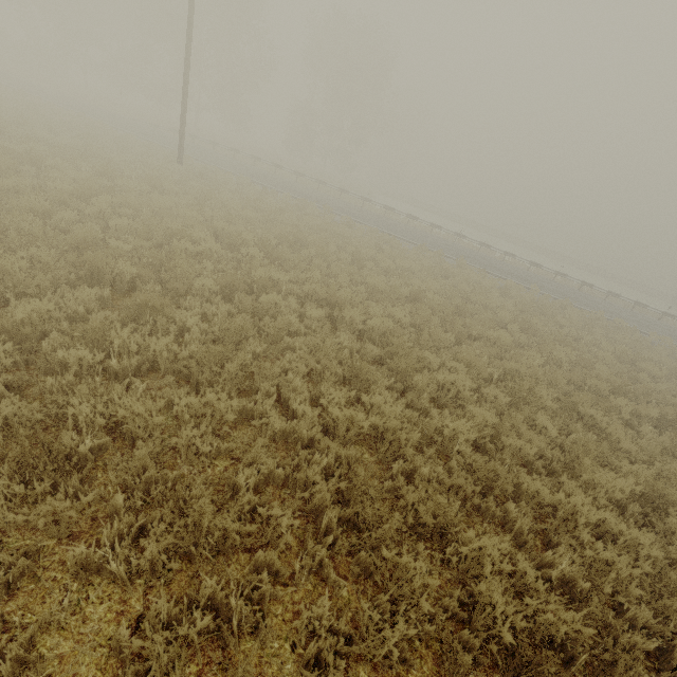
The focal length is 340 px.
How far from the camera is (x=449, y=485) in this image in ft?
14.5

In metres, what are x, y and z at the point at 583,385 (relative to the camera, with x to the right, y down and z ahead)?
(6.59, 1.27, 9.11)

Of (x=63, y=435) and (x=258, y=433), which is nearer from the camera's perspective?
(x=63, y=435)

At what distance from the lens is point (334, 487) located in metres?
3.65

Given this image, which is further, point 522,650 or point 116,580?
point 522,650

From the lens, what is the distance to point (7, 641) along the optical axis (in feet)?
7.66

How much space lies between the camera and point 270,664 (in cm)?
265

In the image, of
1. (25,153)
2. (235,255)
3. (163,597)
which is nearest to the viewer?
(163,597)

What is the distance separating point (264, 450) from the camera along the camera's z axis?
3801 mm

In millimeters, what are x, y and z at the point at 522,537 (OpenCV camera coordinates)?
(2330, 2531, 4297)

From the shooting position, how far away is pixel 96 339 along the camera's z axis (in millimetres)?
4648

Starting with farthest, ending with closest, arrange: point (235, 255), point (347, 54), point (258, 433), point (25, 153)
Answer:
point (347, 54) > point (25, 153) > point (235, 255) > point (258, 433)

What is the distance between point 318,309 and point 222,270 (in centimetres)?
280

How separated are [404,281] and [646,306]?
948 inches

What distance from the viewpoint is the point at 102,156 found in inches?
535

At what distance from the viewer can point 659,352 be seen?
15391 mm

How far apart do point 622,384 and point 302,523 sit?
31.6 feet

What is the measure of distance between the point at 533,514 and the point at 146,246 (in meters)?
9.09

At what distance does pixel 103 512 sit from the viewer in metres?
3.19

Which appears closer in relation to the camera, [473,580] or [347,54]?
[473,580]

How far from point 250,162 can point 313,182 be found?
716 cm

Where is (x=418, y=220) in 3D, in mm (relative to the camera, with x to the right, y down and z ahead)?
(6337, -9359, 26859)
